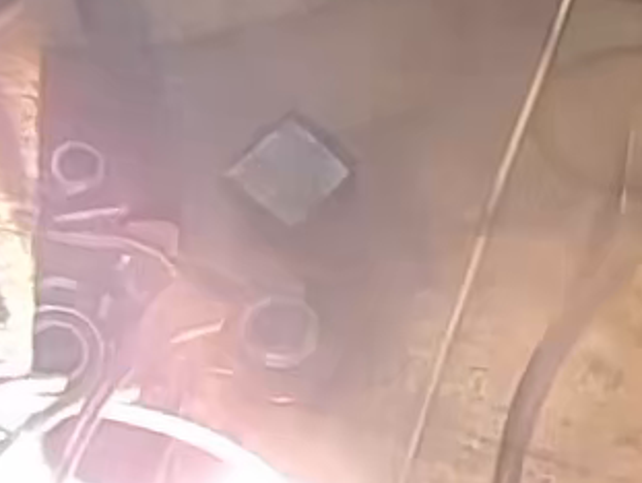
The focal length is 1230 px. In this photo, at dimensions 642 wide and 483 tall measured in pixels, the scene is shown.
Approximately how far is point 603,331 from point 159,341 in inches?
18.38

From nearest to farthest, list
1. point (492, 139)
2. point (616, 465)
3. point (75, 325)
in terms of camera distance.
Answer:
point (75, 325) → point (616, 465) → point (492, 139)

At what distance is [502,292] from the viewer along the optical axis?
1.304 metres

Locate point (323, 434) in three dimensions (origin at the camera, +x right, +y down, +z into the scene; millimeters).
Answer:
(2, 194, 1249)

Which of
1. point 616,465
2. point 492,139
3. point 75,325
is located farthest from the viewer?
point 492,139

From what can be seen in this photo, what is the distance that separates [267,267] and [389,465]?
0.779 feet

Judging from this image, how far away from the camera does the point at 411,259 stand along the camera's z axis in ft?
4.347

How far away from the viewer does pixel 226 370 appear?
4.105ft

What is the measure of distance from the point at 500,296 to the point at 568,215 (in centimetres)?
12.3

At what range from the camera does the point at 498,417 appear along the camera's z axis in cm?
127.7

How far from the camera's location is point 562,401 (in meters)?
1.283

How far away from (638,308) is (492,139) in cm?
25.0

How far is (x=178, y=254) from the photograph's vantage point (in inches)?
48.67

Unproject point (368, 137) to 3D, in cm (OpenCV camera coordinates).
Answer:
(5.3, -11.7, 137.4)

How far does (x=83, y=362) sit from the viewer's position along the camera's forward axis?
111.6cm

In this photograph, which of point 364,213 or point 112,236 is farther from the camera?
point 364,213

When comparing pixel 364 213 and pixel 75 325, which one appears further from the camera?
pixel 364 213

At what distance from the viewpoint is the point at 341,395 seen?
1.273 m

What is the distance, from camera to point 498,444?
4.162ft

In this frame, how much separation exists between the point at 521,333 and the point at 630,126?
0.889 ft

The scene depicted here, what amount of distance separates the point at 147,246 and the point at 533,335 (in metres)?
0.414

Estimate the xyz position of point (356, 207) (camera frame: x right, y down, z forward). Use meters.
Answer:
(0.038, -0.037, 1.335)
